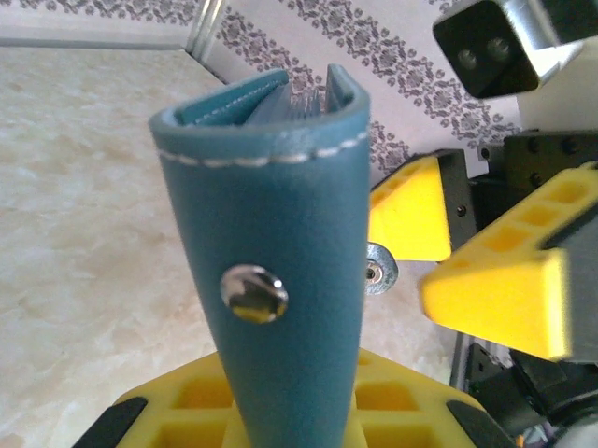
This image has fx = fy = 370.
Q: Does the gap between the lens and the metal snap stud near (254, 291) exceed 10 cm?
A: no
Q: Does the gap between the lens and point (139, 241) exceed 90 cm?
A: no
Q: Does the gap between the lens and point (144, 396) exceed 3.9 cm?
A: yes
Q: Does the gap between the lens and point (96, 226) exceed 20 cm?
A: yes
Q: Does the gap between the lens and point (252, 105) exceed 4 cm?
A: yes
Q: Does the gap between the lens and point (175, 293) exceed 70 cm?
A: no
